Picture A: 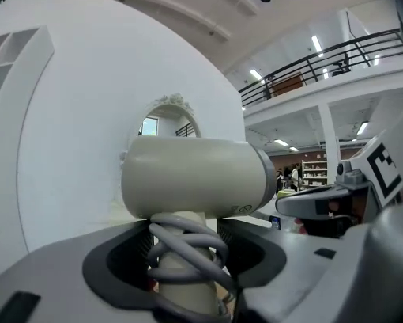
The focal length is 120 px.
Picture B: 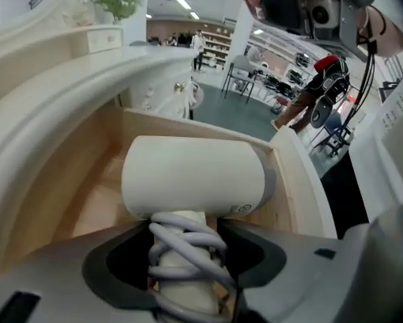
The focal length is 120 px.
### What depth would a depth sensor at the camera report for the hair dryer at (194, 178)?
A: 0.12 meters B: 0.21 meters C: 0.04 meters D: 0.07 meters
D: 0.07 meters

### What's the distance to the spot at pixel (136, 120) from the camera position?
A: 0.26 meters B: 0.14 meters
B: 0.14 meters

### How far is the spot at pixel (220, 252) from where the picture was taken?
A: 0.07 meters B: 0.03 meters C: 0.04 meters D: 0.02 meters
A: 0.07 meters

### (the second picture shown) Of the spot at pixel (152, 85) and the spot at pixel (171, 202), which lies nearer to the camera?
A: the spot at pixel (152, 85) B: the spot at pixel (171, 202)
B: the spot at pixel (171, 202)

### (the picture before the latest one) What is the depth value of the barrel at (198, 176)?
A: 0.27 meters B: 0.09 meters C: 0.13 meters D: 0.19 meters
B: 0.09 meters

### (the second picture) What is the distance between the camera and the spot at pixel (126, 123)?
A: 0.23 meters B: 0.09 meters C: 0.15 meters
C: 0.15 meters

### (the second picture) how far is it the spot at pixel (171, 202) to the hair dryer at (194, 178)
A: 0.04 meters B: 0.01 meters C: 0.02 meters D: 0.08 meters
C: 0.02 meters

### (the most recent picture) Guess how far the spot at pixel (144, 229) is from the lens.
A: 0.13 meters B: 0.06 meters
B: 0.06 meters

